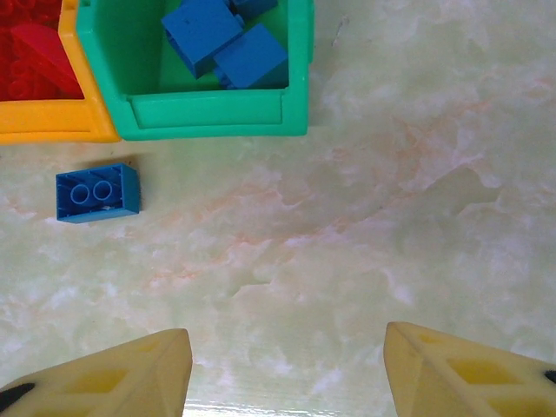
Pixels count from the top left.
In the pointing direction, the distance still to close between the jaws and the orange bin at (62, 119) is 5.8 inches.
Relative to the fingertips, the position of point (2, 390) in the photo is lower.
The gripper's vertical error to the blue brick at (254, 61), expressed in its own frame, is 2.7 inches up.
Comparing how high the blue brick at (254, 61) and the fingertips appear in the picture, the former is higher.
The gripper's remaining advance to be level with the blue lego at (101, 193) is 5.5 inches.
